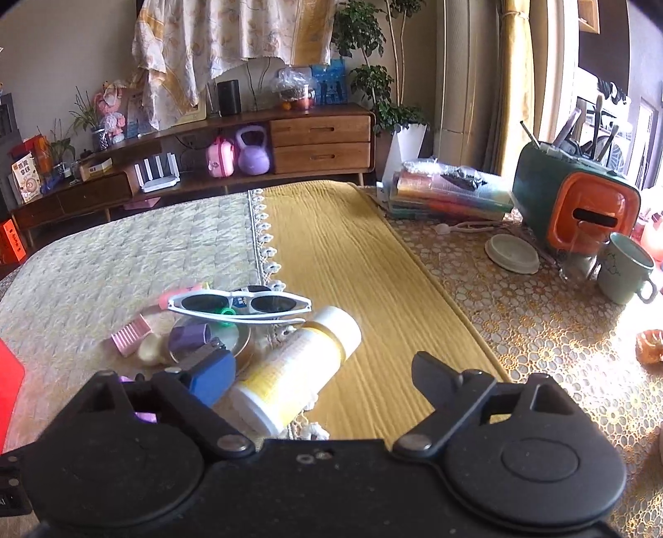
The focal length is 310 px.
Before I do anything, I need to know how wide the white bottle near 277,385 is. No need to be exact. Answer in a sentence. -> A grasp on the white bottle near 277,385 requires a jaw opening of about 0.04 meters.
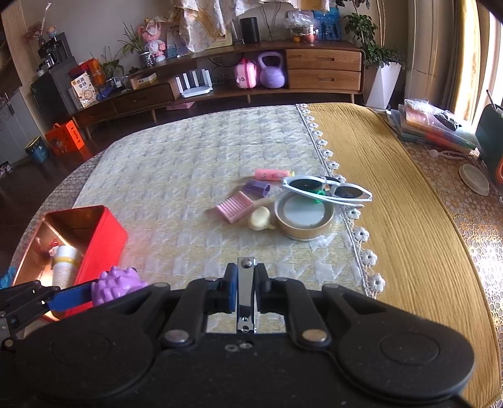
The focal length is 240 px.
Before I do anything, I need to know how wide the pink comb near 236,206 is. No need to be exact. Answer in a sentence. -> A grasp on the pink comb near 236,206 requires a jaw opening of about 0.04 meters.
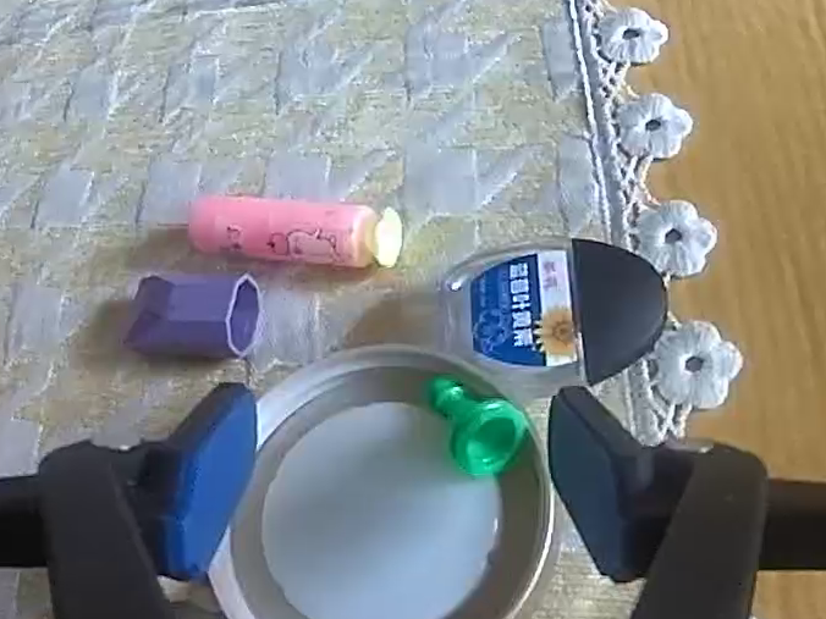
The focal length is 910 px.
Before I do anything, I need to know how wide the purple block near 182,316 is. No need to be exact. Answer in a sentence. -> A grasp on the purple block near 182,316 requires a jaw opening of about 0.02 meters.
